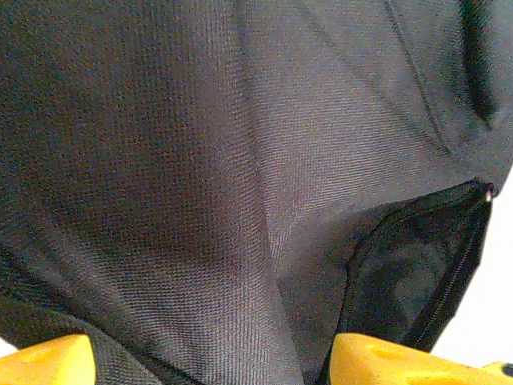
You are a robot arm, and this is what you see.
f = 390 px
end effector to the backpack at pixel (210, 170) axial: 0.7 in
